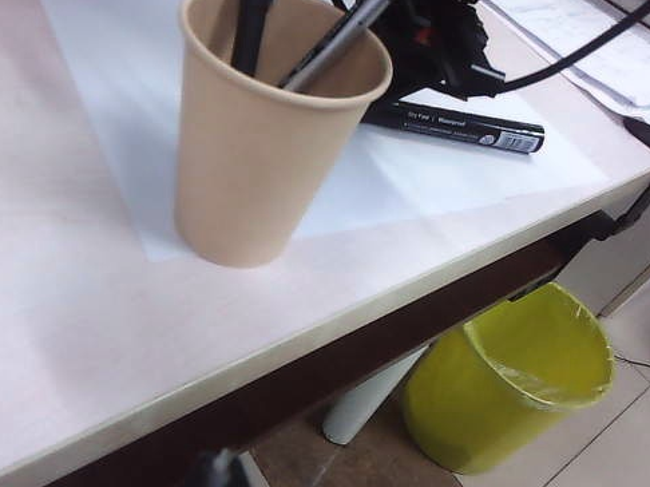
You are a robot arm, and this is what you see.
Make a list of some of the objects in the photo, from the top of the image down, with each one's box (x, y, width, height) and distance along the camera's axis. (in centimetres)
- black marker: [362, 102, 182, 52], 36.4 cm
- yellow trash can: [404, 284, 210, 190], 86.6 cm

